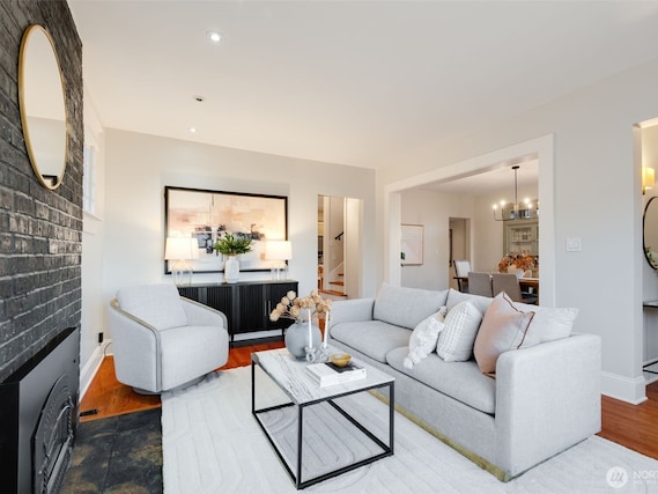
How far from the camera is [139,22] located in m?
2.19

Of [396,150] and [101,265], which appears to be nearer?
[101,265]

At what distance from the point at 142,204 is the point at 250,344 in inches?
82.3

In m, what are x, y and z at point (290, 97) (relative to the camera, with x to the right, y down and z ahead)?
(-0.33, -1.32, 3.15)

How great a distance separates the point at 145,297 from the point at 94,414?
963mm

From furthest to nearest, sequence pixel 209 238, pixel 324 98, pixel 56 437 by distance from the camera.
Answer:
pixel 209 238, pixel 324 98, pixel 56 437

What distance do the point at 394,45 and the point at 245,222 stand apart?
297cm

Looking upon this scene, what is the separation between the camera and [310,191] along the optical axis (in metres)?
5.18

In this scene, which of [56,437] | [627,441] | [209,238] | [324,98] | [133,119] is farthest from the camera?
[209,238]

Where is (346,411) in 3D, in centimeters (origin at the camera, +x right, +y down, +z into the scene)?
(12, 113, 243)

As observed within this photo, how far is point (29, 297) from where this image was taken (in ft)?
4.98

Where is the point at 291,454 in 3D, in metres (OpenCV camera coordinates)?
(-0.20, 1.14, 1.96)

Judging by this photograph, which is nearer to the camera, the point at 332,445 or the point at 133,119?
the point at 332,445

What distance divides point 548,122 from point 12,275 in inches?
151

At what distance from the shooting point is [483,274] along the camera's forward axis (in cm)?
500

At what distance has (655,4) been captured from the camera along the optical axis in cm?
192

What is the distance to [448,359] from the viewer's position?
7.06ft

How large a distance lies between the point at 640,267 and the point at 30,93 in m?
3.80

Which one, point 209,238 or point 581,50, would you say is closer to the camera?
point 581,50

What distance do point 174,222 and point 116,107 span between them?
4.52ft

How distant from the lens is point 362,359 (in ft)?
9.27

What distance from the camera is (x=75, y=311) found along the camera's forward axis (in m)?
2.31

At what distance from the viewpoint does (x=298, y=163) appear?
5106 millimetres
